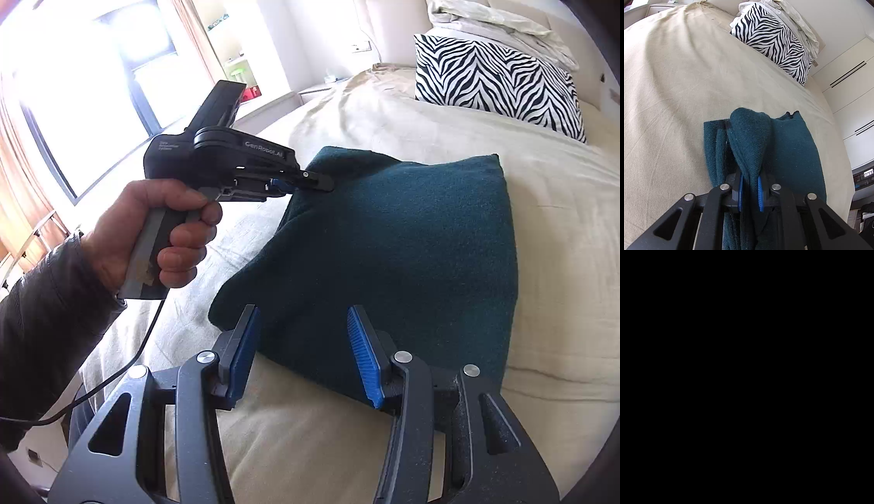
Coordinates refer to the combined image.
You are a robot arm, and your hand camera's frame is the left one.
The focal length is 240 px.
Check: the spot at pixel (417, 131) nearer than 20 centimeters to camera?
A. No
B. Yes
A

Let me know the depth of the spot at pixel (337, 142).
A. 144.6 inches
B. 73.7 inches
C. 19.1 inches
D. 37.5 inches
C

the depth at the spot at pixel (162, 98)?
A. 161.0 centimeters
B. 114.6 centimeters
A

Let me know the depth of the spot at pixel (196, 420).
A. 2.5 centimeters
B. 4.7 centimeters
B

